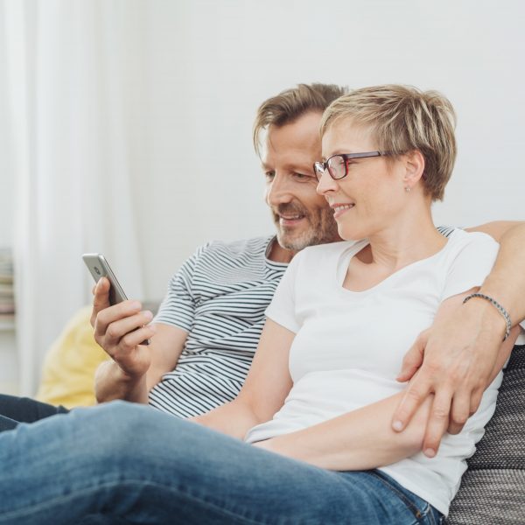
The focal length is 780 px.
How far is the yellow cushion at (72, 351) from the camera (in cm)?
260.4
